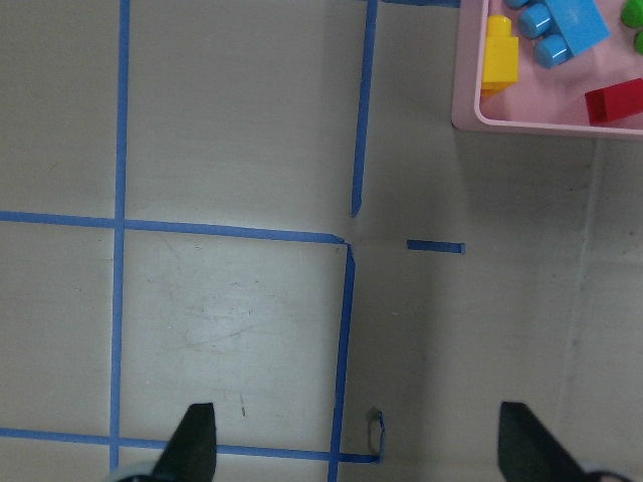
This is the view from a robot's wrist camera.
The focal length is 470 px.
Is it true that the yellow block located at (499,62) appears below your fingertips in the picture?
no
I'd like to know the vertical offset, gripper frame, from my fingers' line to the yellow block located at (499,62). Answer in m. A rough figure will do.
up by 0.18
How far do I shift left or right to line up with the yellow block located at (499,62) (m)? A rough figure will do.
right by 0.13
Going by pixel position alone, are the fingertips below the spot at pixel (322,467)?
no
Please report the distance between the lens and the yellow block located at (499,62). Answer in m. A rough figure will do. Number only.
0.39
